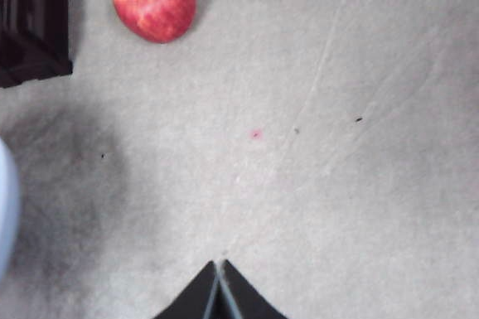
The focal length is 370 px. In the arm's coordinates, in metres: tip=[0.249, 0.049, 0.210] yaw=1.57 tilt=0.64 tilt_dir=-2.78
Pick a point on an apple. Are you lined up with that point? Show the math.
Apple: pixel (159, 21)
Going straight down, the gripper lands at: (278, 277)
Error right in the image ≈ -0.095 m
Error up in the image ≈ 0.228 m
Image right, in the arm's axes = (cos(yaw), sin(yaw)) = (cos(1.57), sin(1.57)) = (0.001, 1.000)
Image up, in the arm's axes = (-sin(yaw), cos(yaw)) = (-1.000, 0.001)
Move = error right × image right + error up × image up = -0.095 × (0.001, 1.000) + 0.228 × (-1.000, 0.001) = (-0.228, -0.095) m
Target = tip + move = (0.249, 0.049) + (-0.228, -0.095) = (0.021, -0.046) m
Distance to move = √((-0.228)² + (-0.095)²) = 0.247 m
Lined up (within 0.02 m)? 0.247 ≥ 0.02, so no
